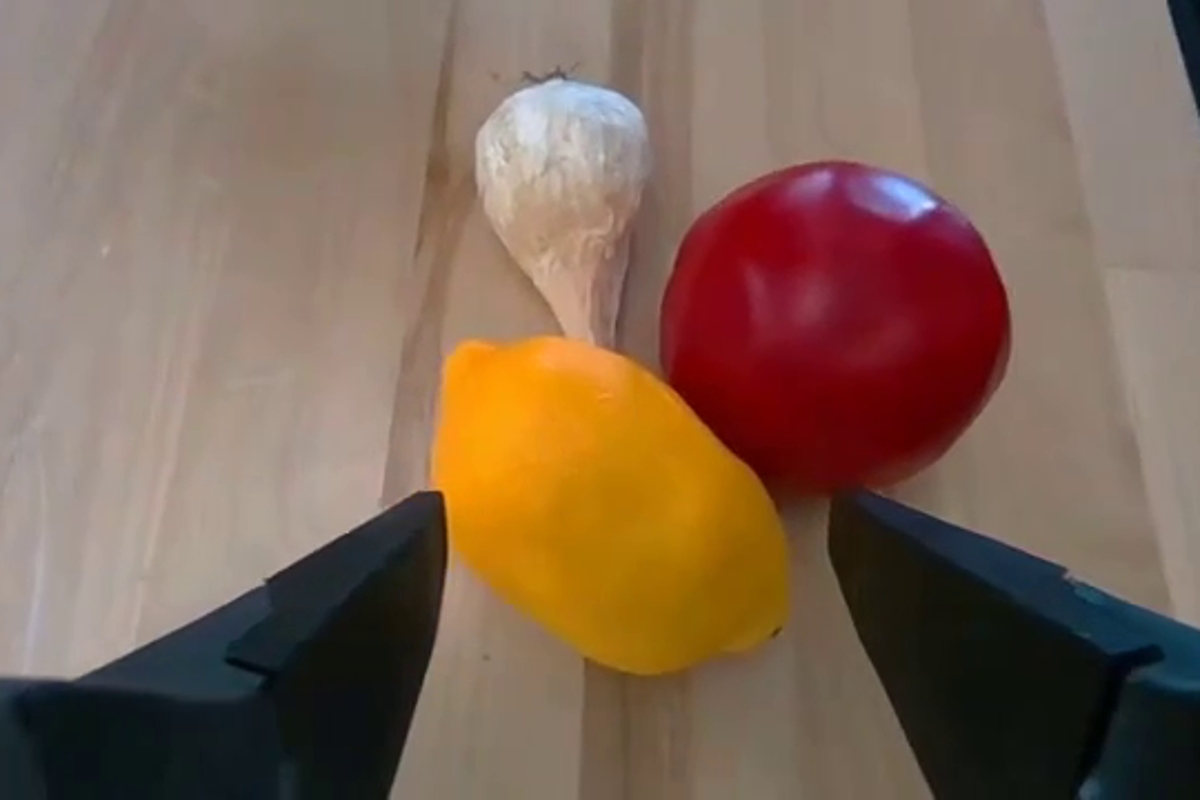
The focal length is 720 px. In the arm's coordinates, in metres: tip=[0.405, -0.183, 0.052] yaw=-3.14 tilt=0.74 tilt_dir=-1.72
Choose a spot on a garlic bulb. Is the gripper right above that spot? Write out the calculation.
Garlic bulb: pixel (563, 190)
Spot straight below the gripper: (621, 545)
Error right in the image ≈ -0.008 m
Error up in the image ≈ 0.078 m
Image right, in the arm's axes = (cos(yaw), sin(yaw)) = (cos(-3.14), sin(-3.14)) = (-1.000, -0.002)
Image up, in the arm's axes = (-sin(yaw), cos(yaw)) = (0.002, -1.000)
Move = error right × image right + error up × image up = -0.008 × (-1.000, -0.002) + 0.078 × (0.002, -1.000) = (0.008, -0.078) m
New position = tip + move = (0.405, -0.183) + (0.008, -0.078) = (0.413, -0.261) m
Length of the move = √(0.008² + (-0.078)²) = 0.078 m
Lined up (within 0.02 m)? 0.078 ≥ 0.02, so no
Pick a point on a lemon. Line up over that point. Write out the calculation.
Lemon: pixel (607, 501)
Spot straight below the gripper: (621, 545)
Error right in the image ≈ -0.002 m
Error up in the image ≈ 0.007 m
Image right, in the arm's axes = (cos(yaw), sin(yaw)) = (cos(-3.14), sin(-3.14)) = (-1.000, -0.002)
Image up, in the arm's axes = (-sin(yaw), cos(yaw)) = (0.002, -1.000)
Move = error right × image right + error up × image up = -0.002 × (-1.000, -0.002) + 0.007 × (0.002, -1.000) = (0.002, -0.007) m
New position = tip + move = (0.405, -0.183) + (0.002, -0.007) = (0.407, -0.190) m
Length of the move = √(0.002² + (-0.007)²) = 0.007 m
Lined up before the move (within 0.02 m)? 0.007 < 0.02, so yes
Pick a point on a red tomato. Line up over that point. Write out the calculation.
Red tomato: pixel (836, 318)
Spot straight below the gripper: (621, 545)
Error right in the image ≈ 0.038 m
Error up in the image ≈ 0.039 m
Image right, in the arm's axes = (cos(yaw), sin(yaw)) = (cos(-3.14), sin(-3.14)) = (-1.000, -0.002)
Image up, in the arm's axes = (-sin(yaw), cos(yaw)) = (0.002, -1.000)
Move = error right × image right + error up × image up = 0.038 × (-1.000, -0.002) + 0.039 × (0.002, -1.000) = (-0.038, -0.039) m
New position = tip + move = (0.405, -0.183) + (-0.038, -0.039) = (0.367, -0.222) m
Length of the move = √((-0.038)² + (-0.039)²) = 0.054 m
Lined up before the move (within 0.02 m)? 0.054 ≥ 0.02, so no
